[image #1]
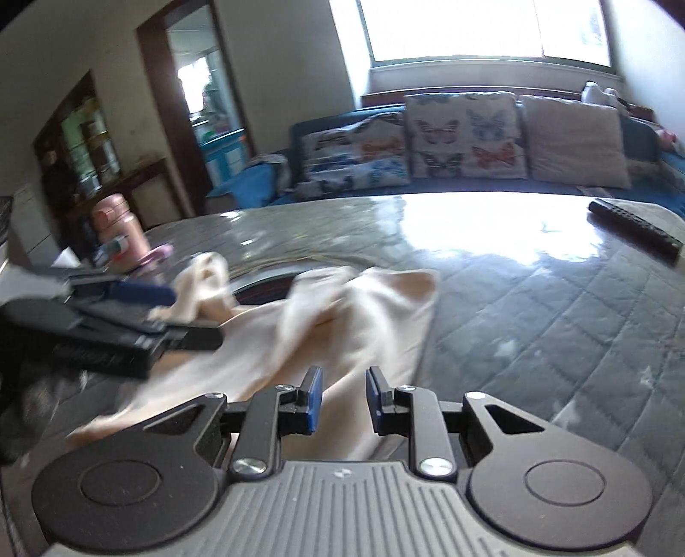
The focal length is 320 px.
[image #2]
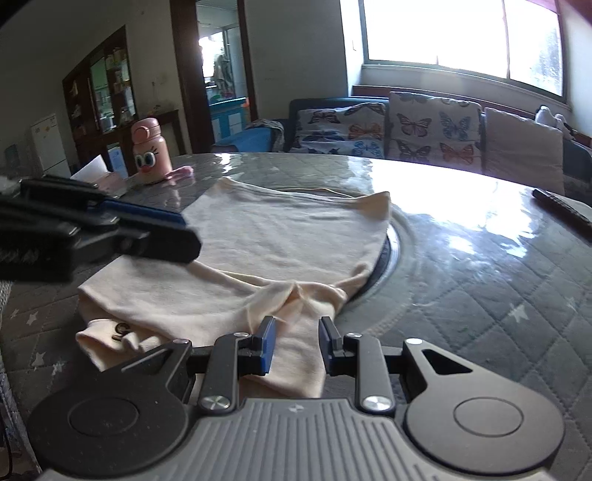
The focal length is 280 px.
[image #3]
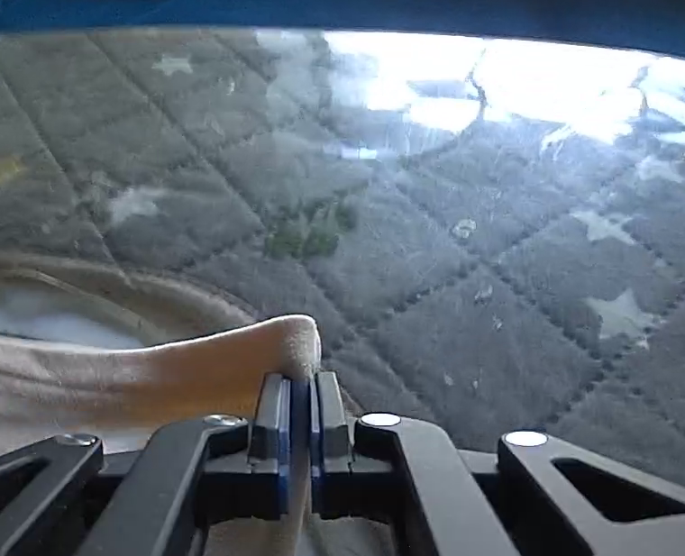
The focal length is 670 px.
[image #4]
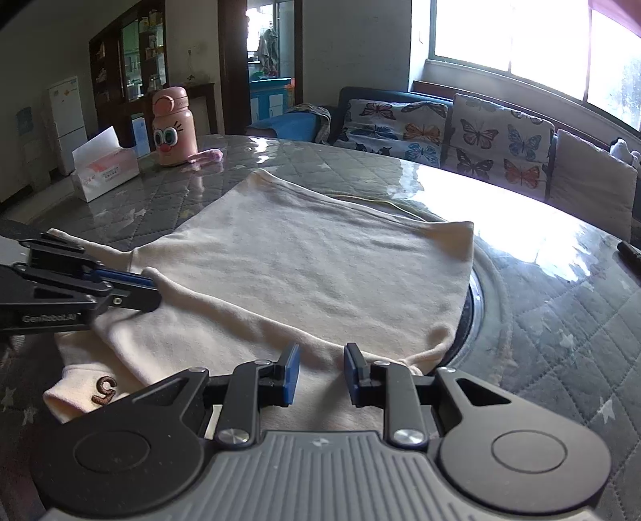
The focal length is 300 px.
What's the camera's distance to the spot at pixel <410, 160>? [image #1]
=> ~157 cm
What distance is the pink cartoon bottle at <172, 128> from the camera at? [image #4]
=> ~44 cm
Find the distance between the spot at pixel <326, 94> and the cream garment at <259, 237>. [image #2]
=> ~192 cm
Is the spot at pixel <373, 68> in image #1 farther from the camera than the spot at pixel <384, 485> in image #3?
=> yep
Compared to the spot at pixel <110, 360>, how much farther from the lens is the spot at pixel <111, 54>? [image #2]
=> ~206 cm
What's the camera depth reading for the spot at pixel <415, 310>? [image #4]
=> ~22 cm
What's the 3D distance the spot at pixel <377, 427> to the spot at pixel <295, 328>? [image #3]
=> ~7 cm
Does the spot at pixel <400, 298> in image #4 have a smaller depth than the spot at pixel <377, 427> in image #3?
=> nope
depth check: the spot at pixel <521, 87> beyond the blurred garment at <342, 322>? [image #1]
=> yep
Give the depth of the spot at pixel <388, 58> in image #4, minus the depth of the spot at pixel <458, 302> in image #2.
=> 131 cm
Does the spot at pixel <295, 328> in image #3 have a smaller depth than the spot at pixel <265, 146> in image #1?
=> yep
